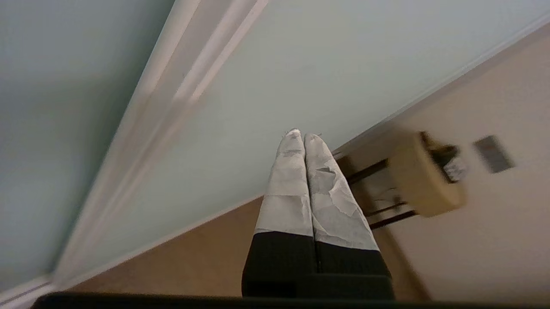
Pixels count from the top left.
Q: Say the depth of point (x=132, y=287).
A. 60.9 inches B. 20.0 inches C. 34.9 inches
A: C. 34.9 inches
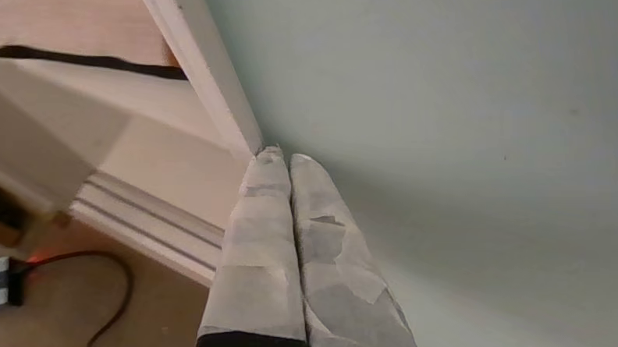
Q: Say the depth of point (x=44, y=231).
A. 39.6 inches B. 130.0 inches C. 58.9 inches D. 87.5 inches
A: A. 39.6 inches
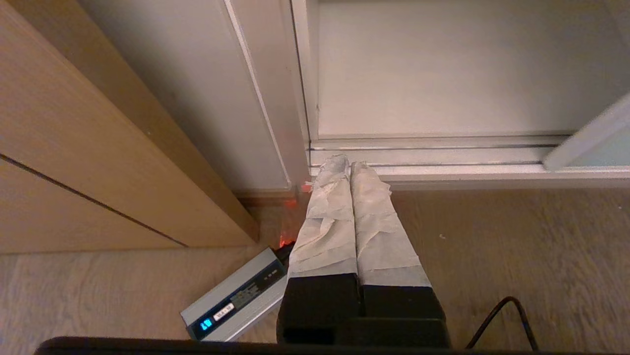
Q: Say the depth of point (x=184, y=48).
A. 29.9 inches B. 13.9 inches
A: B. 13.9 inches
